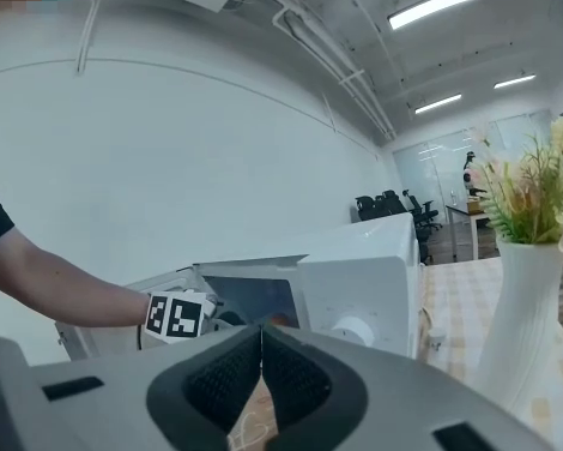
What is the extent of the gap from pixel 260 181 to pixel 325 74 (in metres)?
3.00

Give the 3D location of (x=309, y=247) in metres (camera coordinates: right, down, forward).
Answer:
(0.038, 0.029, 0.241)

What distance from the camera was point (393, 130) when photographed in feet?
12.95

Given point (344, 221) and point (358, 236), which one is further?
point (344, 221)

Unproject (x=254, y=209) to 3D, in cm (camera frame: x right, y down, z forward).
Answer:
(-15.9, -9.7, 106.5)

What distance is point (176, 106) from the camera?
0.79 meters

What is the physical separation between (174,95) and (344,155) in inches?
83.41

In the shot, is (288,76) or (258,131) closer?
(258,131)

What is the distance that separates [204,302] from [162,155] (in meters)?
0.78

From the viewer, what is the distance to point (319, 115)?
2.04 meters

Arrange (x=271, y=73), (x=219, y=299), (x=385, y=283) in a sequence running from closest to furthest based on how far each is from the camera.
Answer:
(x=385, y=283) < (x=219, y=299) < (x=271, y=73)

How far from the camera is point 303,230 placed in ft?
4.53

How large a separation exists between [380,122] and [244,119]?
11.843ft

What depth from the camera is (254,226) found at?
104.3 cm

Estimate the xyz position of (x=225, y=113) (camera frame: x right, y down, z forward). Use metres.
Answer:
(-0.339, -0.722, 1.028)

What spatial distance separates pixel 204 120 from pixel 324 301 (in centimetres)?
111.0

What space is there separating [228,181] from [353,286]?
94.2cm

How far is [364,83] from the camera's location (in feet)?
7.26

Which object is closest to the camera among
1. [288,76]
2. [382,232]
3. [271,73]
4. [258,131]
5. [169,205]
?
[382,232]

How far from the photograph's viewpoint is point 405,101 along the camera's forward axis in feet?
11.66

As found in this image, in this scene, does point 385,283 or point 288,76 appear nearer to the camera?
point 385,283

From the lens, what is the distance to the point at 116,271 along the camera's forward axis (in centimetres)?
50.7

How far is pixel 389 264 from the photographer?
12.1cm
